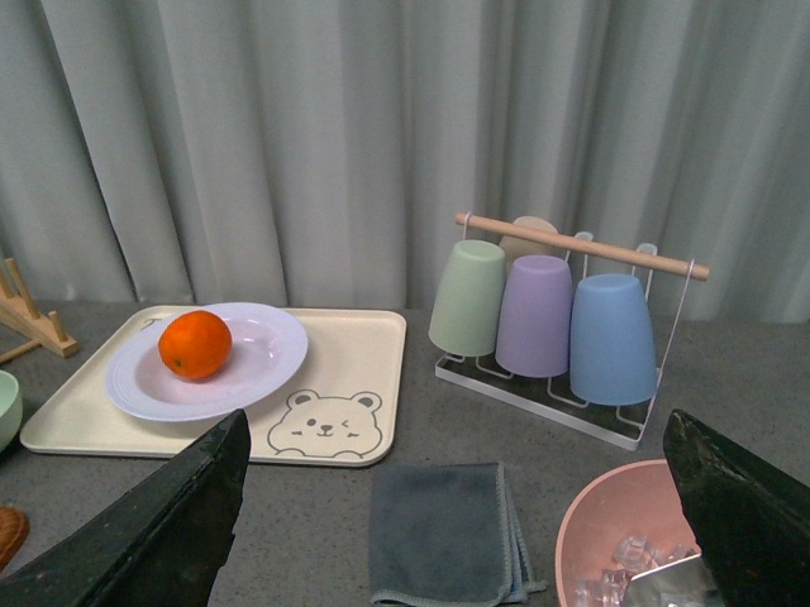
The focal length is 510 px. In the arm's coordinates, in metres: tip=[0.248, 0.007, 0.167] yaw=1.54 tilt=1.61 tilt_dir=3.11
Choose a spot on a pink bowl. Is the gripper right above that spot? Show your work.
Pink bowl: at (614, 506)
Going straight down, the gripper lands: below the image
Gap right in the image ~ 0.130 m
Gap up in the image ~ 0.168 m
Image right, in the arm's axes = (cos(yaw), sin(yaw)) = (cos(1.54), sin(1.54)) = (0.031, 1.000)
Image up, in the arm's axes = (-sin(yaw), cos(yaw)) = (-1.000, 0.031)
Move = gap right * image right + gap up * image up = 0.130 * (0.031, 1.000) + 0.168 * (-1.000, 0.031) = (-0.164, 0.135) m
Goal = tip + move = (0.248, 0.007) + (-0.164, 0.135) = (0.084, 0.142) m
Distance to move = sqrt((-0.164)**2 + 0.135**2) = 0.212 m
Lined up (within 0.02 m)? 0.212 >= 0.02, so no
